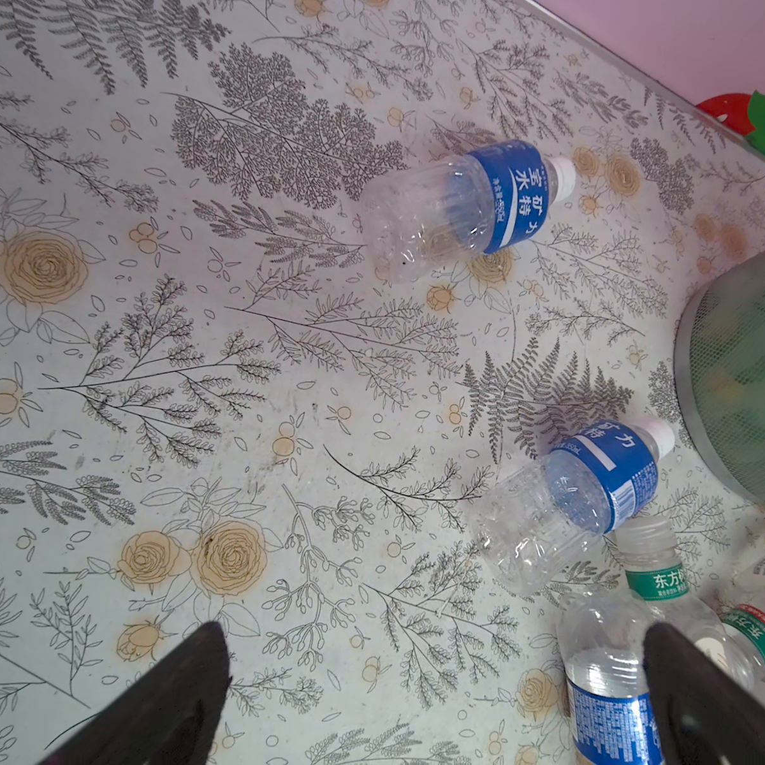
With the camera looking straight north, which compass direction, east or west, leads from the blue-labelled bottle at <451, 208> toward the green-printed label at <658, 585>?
east
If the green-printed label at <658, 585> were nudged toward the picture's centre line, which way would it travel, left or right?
left
